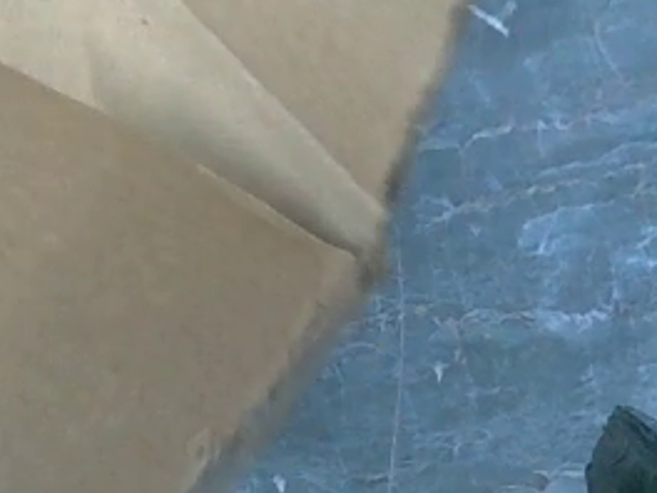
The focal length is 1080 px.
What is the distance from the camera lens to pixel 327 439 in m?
0.32

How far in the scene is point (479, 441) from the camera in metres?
0.31

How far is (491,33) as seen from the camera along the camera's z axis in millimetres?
347

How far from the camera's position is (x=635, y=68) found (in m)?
0.34

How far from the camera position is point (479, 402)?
0.32 meters

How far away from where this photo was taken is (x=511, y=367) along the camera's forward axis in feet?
1.04

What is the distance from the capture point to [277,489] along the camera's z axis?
316mm
